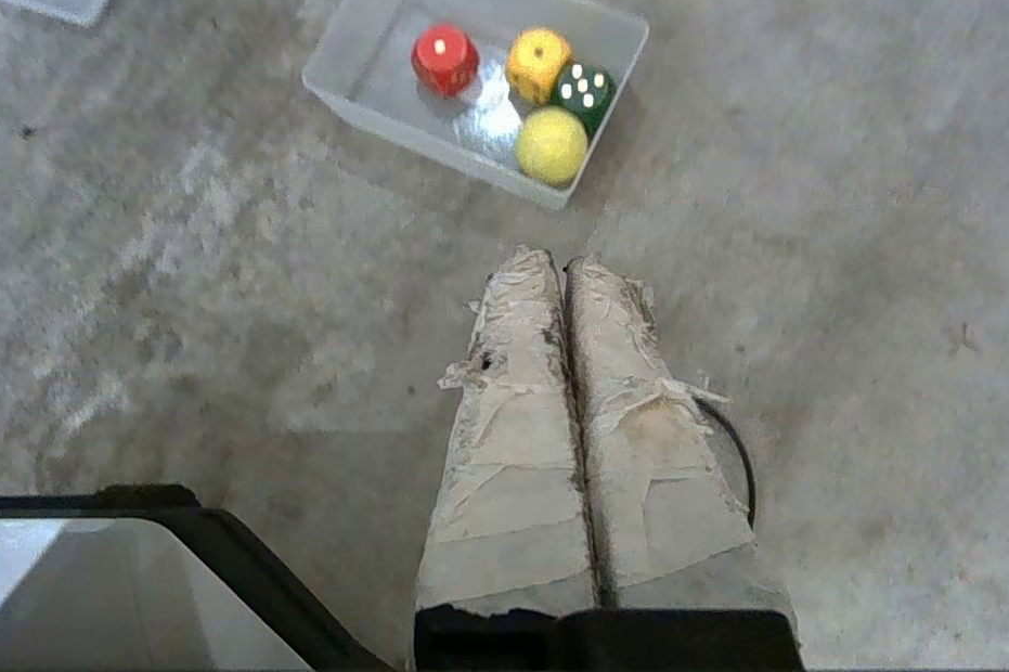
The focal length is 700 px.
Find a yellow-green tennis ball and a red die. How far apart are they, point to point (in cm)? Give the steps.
Yellow-green tennis ball: pixel (553, 141), depth: about 62.0 cm
Red die: pixel (441, 54), depth: about 64.9 cm
Difference across the image: about 13.5 cm
Depth difference = 64.9 - 62.0 = 2.9 cm
Total distance = sqrt(difference across the image^2 + depth difference^2) = sqrt(13.5^2 + 2.9^2) = 13.8 cm
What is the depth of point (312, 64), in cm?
65.5
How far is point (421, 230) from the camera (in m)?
0.68
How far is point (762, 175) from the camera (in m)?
0.66
